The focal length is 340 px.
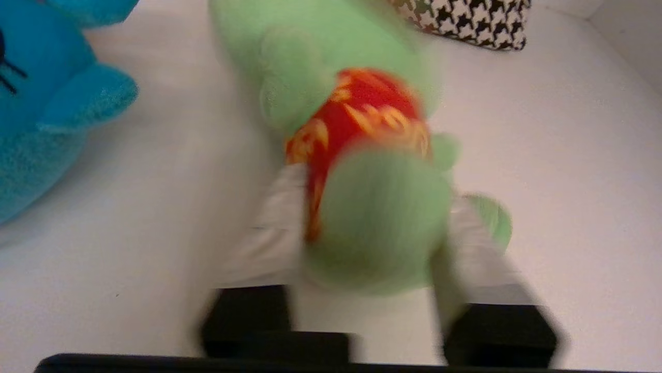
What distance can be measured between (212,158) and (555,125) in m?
0.332

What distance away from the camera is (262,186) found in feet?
0.606

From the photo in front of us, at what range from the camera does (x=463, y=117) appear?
0.961ft

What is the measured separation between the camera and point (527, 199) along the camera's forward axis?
248 mm

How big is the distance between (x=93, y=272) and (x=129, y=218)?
2.7 cm

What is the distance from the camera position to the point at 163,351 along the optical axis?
12.9cm

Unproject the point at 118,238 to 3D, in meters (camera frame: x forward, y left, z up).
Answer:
(0.147, 0.094, -0.021)

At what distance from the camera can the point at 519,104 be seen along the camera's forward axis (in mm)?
341

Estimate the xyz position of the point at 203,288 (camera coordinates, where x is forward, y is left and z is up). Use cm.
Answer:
(14.4, 5.5, -4.2)

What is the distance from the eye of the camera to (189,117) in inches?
7.84

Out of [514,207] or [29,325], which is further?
[514,207]

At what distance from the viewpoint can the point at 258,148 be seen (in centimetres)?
19.9

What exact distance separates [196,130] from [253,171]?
0.043 meters

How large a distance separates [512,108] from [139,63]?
12.81 inches

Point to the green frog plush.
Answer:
[361,155]

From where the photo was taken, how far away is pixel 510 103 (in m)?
0.337
